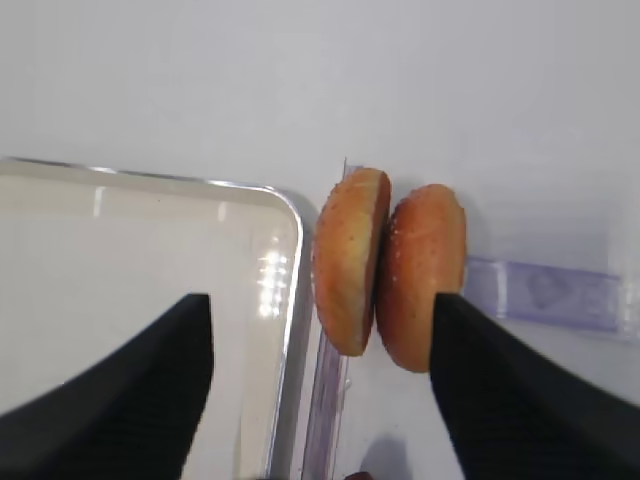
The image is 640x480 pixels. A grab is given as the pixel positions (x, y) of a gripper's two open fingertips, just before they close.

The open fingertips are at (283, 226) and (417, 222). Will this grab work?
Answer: Yes

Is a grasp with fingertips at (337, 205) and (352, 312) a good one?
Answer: No

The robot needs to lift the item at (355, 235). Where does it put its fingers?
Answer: [[292, 251], [399, 264]]

